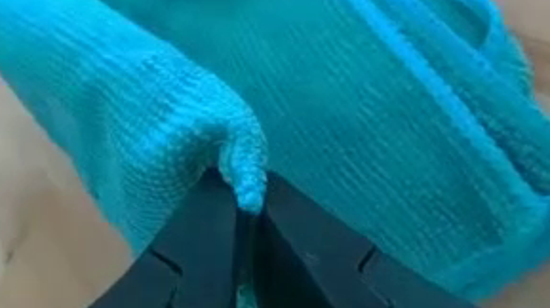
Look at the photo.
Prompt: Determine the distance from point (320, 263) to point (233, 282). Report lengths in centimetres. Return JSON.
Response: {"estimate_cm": 1.1}

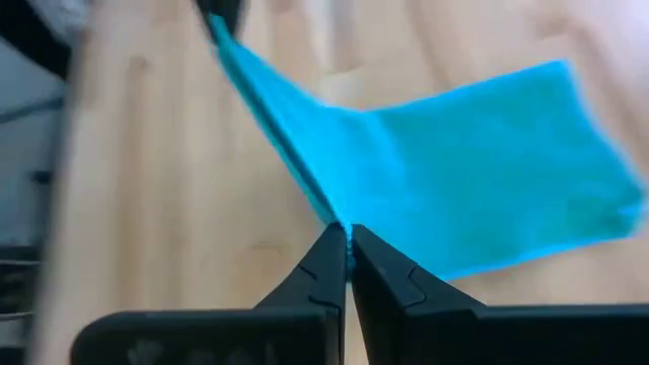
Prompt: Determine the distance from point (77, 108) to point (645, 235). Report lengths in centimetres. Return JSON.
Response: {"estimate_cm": 50.5}

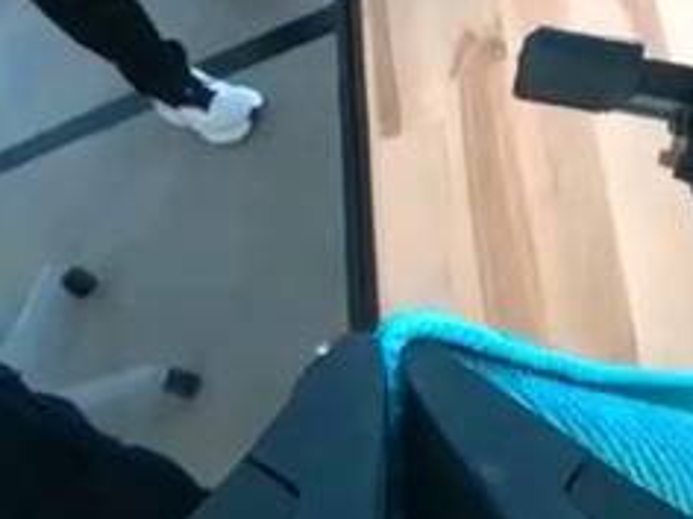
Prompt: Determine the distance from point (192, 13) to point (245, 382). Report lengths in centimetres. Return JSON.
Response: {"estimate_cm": 88.3}

